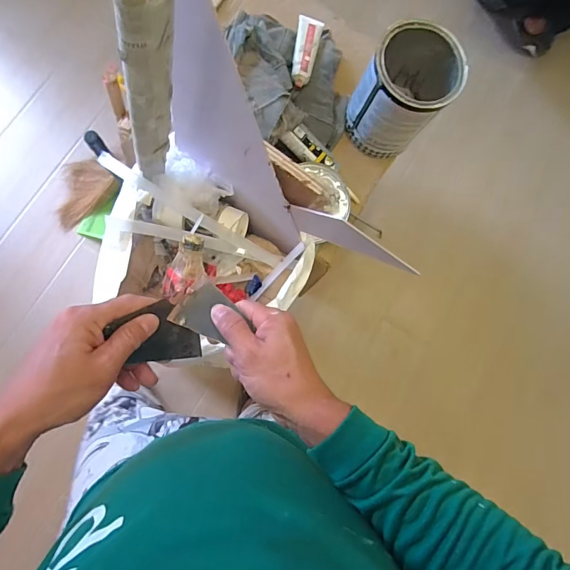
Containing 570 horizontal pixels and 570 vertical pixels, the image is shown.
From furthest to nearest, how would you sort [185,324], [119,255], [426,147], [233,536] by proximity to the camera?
[426,147] → [119,255] → [185,324] → [233,536]

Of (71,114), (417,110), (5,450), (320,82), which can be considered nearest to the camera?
(5,450)

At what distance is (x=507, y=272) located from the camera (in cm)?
140.1

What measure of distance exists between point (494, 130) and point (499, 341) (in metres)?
0.789

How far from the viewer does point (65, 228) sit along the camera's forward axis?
1.253m

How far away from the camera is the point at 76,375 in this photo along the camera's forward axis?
0.997ft

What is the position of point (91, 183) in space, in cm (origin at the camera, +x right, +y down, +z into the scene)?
(-61.9, -32.6, 127.9)

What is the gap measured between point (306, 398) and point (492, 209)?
53.62 inches

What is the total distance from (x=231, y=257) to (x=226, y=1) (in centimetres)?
54.3

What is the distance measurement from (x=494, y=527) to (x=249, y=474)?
191 mm

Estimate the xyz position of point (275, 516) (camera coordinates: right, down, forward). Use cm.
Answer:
(-0.6, 15.4, 26.5)

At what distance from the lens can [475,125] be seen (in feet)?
4.899

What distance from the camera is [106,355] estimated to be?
1.057 feet

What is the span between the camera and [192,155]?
627 millimetres

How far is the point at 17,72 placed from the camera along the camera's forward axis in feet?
4.526

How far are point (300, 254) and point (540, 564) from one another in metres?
0.479

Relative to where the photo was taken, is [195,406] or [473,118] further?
[473,118]

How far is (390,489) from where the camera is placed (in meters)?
0.318

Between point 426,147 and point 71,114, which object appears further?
point 426,147

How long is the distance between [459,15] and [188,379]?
158.1 centimetres

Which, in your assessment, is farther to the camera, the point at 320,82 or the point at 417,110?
the point at 320,82

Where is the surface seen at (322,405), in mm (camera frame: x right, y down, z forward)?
(31, 103, 339)

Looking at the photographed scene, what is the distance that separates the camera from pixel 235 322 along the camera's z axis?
14.44 inches
